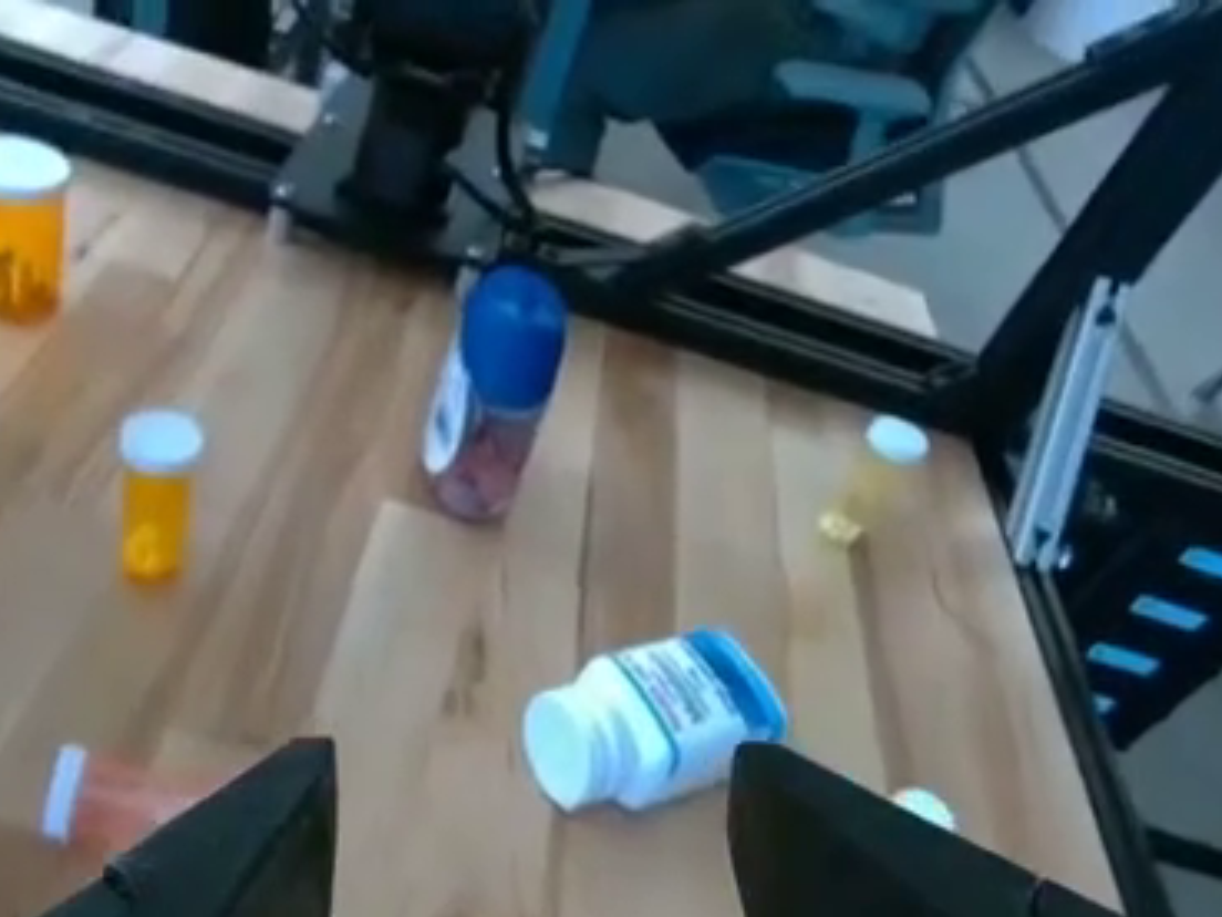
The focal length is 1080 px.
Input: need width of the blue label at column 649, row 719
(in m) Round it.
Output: It measures about 0.05 m.
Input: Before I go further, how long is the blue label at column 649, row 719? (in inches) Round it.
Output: Maybe 4 in.
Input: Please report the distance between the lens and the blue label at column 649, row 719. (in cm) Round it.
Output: Somewhere near 36 cm.
